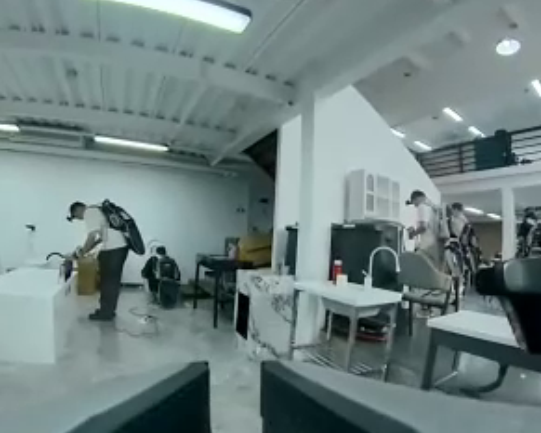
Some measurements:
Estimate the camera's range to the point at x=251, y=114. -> 382.3 centimetres
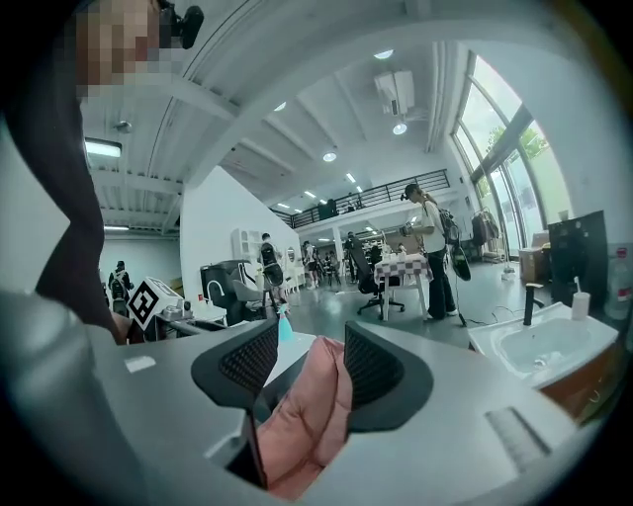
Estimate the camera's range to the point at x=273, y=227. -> 475.9 centimetres
